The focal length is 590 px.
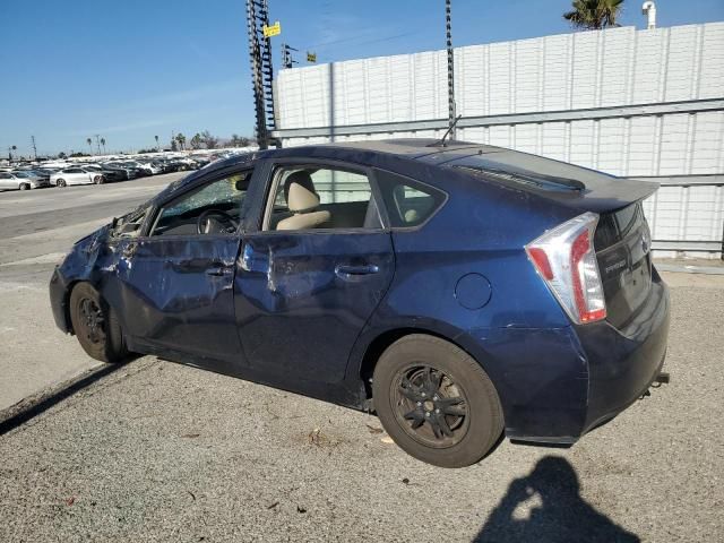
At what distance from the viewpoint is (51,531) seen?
2.58 m

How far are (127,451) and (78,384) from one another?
4.09 feet

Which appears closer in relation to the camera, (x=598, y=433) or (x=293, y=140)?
(x=598, y=433)

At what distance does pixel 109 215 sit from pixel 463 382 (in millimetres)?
16524

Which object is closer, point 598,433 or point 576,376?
point 576,376

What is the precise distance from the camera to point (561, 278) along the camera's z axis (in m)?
2.43

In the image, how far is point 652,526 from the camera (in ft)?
7.88

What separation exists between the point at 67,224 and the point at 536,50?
1264 centimetres

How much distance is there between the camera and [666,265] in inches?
271

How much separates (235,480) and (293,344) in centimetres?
75

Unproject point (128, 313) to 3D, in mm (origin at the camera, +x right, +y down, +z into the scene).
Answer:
(-1614, 293, 4051)

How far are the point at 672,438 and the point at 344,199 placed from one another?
7.69 feet

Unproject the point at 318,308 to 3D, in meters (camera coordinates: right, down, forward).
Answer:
(-0.23, 0.19, 3.04)

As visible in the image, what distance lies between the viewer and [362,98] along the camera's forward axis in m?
8.51

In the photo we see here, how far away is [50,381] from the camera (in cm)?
429

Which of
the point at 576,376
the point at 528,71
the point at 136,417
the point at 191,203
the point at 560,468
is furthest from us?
the point at 528,71

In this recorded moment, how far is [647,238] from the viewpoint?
315cm

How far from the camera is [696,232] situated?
7.04 meters

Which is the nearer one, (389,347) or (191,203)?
(389,347)

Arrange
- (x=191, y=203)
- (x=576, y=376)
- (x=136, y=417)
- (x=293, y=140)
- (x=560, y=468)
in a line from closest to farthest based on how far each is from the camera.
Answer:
(x=576, y=376), (x=560, y=468), (x=136, y=417), (x=191, y=203), (x=293, y=140)

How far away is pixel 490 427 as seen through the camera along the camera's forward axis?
266 cm

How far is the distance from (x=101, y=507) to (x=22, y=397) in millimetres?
1737

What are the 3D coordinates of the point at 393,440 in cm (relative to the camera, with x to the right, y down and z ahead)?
(17, 90, 313)
